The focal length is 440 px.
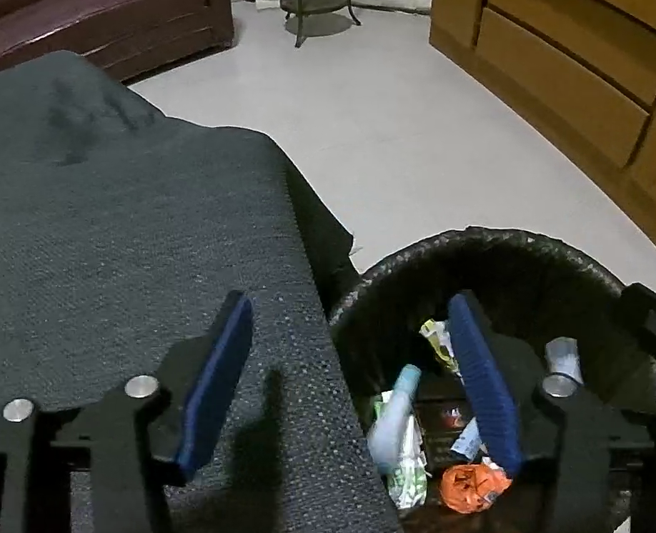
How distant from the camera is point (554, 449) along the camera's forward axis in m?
0.066

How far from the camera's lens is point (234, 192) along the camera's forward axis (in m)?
0.202

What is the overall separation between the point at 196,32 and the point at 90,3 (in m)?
0.441

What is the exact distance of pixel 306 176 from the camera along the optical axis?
3.652 ft

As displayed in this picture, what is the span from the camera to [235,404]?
0.140 m

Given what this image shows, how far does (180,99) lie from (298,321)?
142.2 cm

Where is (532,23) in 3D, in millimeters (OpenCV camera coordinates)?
(568, -656, 993)

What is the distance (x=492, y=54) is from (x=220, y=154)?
51.03 inches

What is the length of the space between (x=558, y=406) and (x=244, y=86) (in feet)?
4.949

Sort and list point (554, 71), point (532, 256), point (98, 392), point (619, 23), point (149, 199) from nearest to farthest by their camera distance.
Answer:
1. point (98, 392)
2. point (149, 199)
3. point (532, 256)
4. point (619, 23)
5. point (554, 71)

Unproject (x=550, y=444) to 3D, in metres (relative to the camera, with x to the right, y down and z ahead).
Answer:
(0.039, 0.034, 0.068)

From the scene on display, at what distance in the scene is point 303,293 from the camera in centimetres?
16.8

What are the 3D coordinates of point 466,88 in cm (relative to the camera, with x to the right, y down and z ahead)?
(46.6, -58.9, 134.7)

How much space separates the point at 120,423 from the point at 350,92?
1.412 meters

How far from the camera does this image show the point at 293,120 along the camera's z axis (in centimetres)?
126.3

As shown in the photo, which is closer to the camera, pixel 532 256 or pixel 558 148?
pixel 532 256

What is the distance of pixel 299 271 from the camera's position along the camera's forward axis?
175 millimetres

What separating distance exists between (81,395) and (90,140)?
9.53 inches

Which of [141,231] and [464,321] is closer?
[464,321]

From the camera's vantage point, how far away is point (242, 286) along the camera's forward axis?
169 millimetres

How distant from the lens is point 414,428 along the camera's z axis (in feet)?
1.022

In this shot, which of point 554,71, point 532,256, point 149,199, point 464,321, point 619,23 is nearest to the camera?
point 464,321

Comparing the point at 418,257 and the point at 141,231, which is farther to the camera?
the point at 418,257
